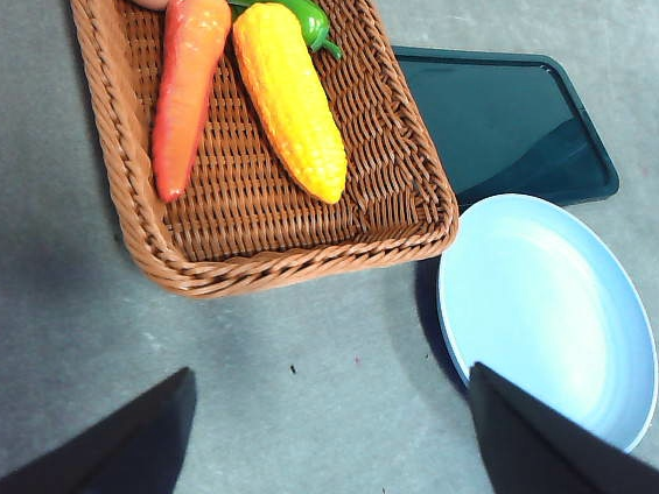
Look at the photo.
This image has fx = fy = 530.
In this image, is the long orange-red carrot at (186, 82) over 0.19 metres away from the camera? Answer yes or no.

Yes

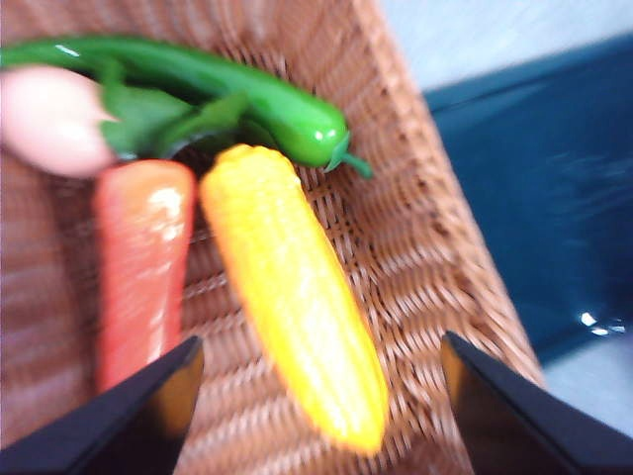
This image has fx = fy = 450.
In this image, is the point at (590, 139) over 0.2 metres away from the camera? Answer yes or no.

Yes

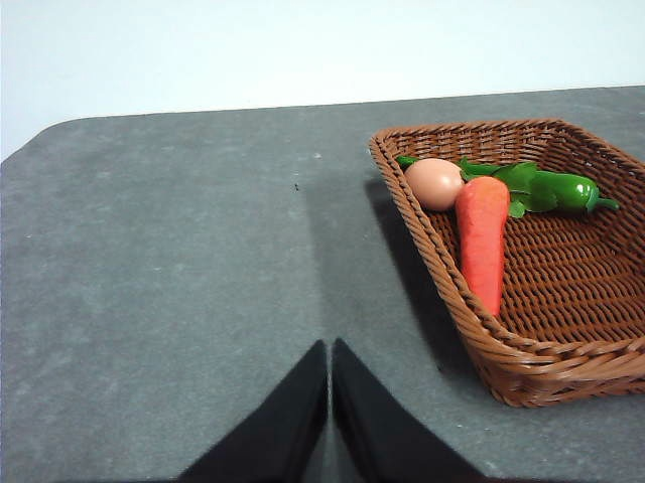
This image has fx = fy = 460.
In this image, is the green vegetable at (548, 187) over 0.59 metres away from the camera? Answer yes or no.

No

